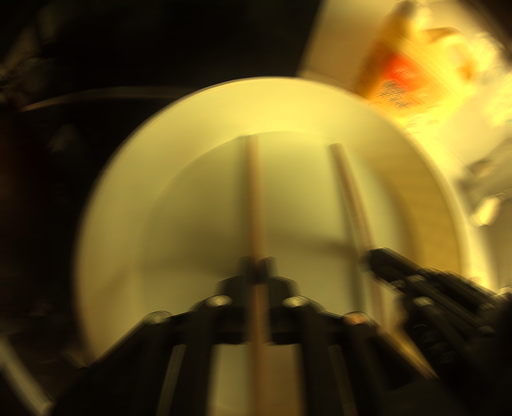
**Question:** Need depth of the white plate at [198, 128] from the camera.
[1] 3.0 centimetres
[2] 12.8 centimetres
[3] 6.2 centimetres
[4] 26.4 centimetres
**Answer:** 2

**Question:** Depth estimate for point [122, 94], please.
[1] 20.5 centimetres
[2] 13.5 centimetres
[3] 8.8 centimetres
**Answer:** 1

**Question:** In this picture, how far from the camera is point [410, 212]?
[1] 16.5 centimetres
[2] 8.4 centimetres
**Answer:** 1

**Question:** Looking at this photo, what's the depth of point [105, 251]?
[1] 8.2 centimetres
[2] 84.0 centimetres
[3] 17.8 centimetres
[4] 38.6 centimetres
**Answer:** 1

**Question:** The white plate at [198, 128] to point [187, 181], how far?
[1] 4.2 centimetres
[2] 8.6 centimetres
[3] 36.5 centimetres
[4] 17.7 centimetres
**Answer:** 1

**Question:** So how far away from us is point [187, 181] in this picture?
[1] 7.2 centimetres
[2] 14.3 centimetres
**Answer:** 2

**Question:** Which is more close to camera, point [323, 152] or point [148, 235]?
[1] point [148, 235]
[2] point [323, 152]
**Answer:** 1

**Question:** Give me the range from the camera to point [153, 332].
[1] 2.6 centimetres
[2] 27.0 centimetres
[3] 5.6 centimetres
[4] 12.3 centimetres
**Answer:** 3

